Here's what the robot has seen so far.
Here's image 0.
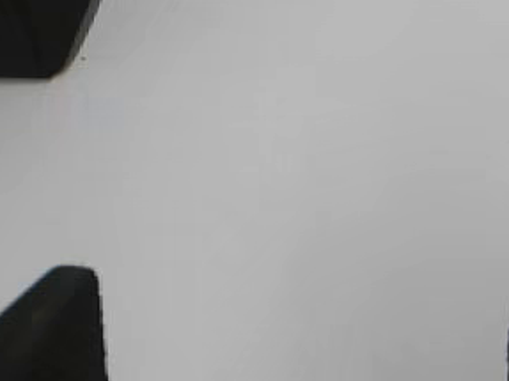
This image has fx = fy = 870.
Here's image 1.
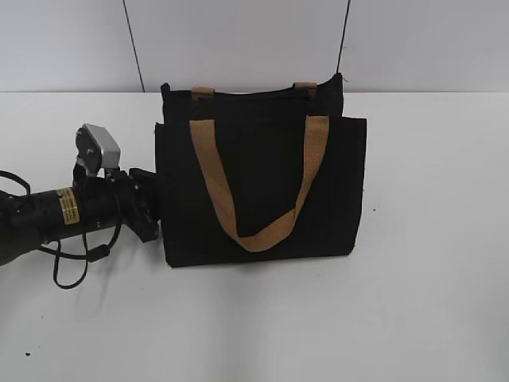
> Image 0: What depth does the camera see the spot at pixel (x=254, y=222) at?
37.9 cm, roughly.
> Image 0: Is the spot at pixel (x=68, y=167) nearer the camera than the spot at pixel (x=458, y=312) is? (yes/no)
No.
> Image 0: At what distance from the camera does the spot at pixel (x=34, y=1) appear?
Approximately 39.9 cm.
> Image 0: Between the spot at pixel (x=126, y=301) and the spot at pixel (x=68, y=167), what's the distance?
Best guess: 7.4 cm.
